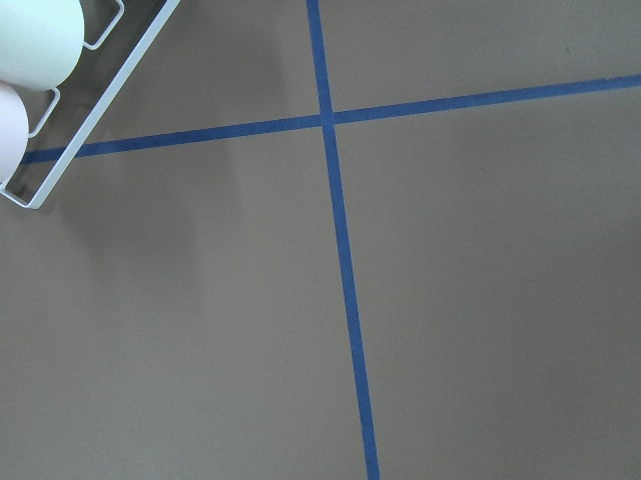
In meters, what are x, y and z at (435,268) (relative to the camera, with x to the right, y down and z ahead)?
(0.093, 0.021, 0.378)

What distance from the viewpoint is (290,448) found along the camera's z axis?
376 millimetres

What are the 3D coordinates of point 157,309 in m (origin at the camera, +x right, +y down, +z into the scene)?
(-0.132, 0.054, 0.377)

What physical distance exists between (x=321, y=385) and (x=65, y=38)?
302 mm

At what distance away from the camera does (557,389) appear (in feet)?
1.24

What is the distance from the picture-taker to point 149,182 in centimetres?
37.9

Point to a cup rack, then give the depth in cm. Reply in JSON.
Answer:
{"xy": [59, 129], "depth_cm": 37.7}

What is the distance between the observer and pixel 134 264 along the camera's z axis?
0.38m

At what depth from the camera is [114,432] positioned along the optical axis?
1.233 feet

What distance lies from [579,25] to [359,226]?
246 millimetres

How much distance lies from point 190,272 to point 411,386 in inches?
7.91

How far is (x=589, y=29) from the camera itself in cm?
38.2

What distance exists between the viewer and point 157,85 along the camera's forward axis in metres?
0.38

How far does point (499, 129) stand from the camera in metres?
0.38

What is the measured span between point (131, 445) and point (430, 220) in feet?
0.99
